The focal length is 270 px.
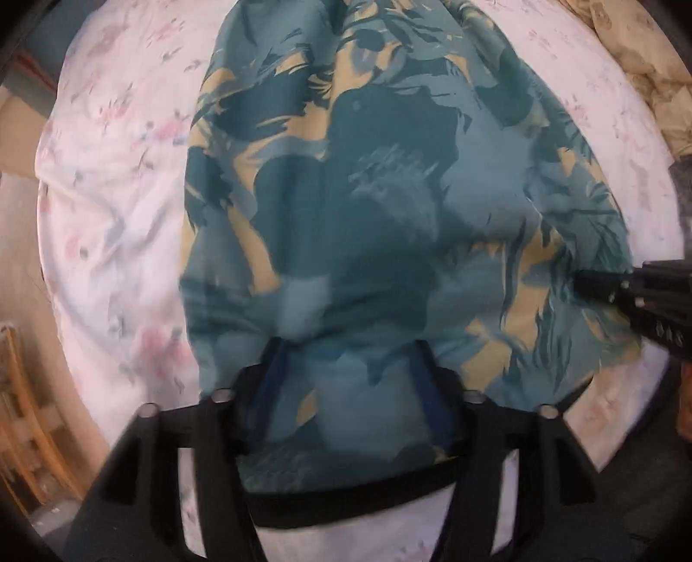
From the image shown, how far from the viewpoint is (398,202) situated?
0.357ft

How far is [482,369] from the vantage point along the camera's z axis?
0.12 m

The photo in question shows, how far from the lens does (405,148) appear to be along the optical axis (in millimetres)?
110

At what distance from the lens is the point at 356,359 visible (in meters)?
0.12

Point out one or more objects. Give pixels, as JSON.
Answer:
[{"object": "black waistband", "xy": [346, 506]}, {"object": "beige quilt", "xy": [640, 56]}, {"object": "white floral bedsheet", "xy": [117, 182]}]

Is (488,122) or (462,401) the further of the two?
(488,122)

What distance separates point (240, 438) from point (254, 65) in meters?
0.17

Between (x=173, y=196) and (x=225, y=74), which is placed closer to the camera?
(x=225, y=74)

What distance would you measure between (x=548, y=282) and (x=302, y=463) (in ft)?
0.54

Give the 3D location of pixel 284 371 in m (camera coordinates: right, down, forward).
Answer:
(-0.026, 0.038, 0.103)

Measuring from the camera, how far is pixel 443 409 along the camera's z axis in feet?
0.24

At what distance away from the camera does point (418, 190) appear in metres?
0.11

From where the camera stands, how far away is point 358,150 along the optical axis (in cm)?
10.9

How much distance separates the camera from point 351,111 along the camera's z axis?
11.0cm

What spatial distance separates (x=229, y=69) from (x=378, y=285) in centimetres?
14.2

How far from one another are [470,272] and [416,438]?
8.3 centimetres

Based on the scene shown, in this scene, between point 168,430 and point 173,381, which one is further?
point 173,381

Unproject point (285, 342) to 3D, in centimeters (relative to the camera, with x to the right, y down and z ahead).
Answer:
(-2.6, 2.7, 10.9)
